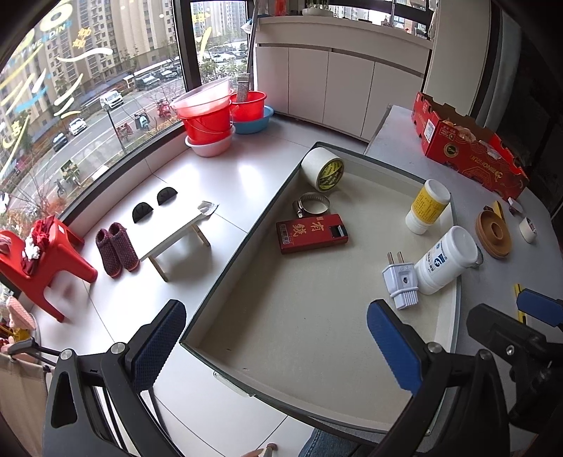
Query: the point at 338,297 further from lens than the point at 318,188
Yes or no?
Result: no
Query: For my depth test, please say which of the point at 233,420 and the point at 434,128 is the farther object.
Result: point at 233,420
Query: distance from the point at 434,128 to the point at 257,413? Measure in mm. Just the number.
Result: 863
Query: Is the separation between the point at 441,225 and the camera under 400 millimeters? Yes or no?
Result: yes
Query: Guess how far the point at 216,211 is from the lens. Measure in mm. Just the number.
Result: 979
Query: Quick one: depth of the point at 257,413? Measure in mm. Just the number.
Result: 515
